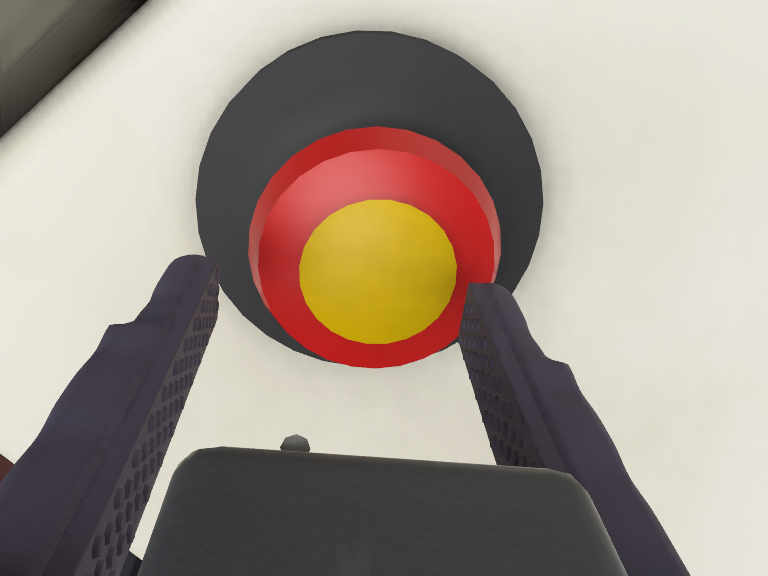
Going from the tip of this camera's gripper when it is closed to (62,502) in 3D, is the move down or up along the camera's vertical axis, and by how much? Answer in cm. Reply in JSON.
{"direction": "down", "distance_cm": 2.4}

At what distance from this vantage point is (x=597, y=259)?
0.846 ft

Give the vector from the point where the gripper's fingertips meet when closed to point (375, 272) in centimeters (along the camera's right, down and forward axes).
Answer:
(0.8, -0.7, 1.3)

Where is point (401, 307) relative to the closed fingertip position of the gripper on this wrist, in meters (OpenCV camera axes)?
(0.015, 0.002, 0.018)

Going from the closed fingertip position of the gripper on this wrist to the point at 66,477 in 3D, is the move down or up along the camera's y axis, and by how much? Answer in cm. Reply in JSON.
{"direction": "down", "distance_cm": 2.2}

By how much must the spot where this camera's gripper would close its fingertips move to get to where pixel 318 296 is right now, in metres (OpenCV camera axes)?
(-0.008, -0.001, 0.017)

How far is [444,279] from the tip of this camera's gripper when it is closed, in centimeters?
3.3

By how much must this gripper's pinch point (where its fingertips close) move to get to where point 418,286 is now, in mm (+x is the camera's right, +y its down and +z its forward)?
(20, -3, 15)

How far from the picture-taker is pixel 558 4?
219 millimetres

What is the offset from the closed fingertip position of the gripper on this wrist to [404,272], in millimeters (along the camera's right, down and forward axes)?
(16, -7, 13)

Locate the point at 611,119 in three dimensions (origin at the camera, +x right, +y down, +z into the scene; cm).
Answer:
(8.0, -5.9, 23.5)

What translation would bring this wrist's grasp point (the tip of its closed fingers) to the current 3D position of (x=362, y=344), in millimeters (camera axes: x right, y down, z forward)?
(4, 14, 29)

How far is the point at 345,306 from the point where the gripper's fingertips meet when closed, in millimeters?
17

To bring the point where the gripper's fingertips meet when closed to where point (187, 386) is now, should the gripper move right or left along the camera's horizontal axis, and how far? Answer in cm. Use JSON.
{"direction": "left", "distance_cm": 2.8}

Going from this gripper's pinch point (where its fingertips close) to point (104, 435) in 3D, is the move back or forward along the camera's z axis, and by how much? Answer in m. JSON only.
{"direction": "back", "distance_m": 0.072}

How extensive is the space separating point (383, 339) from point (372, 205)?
1.60 inches

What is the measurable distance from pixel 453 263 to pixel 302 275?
0.04m

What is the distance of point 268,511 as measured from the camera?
1.71 inches

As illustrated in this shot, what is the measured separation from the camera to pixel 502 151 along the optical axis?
21.6 cm

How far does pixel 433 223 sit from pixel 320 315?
41 millimetres
